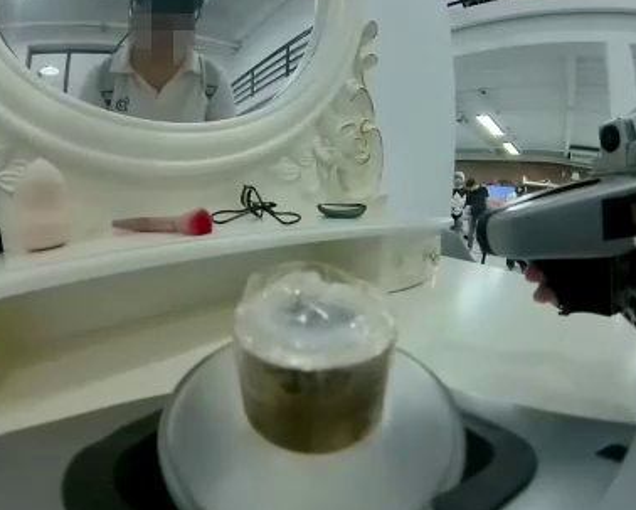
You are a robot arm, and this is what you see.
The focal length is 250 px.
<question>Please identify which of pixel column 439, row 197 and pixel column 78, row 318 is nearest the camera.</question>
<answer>Pixel column 78, row 318</answer>
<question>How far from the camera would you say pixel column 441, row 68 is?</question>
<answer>589 millimetres</answer>
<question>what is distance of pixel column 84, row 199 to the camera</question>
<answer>167 millimetres</answer>
